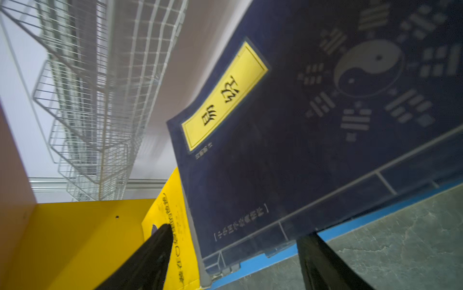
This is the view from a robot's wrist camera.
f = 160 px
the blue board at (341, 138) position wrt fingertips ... Right by 5 cm; up by 5 cm; forward by 1 cm
